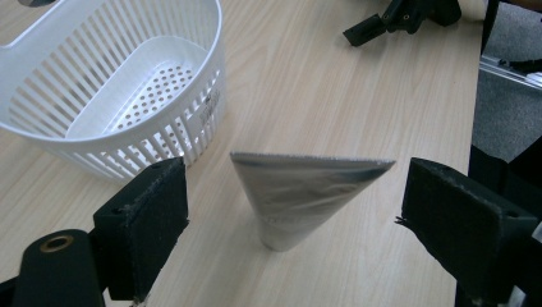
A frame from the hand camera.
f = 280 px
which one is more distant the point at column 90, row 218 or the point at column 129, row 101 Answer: point at column 129, row 101
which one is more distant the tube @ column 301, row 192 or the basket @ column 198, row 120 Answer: basket
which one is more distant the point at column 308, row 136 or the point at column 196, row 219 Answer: point at column 308, row 136
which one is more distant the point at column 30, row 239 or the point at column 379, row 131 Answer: point at column 379, row 131
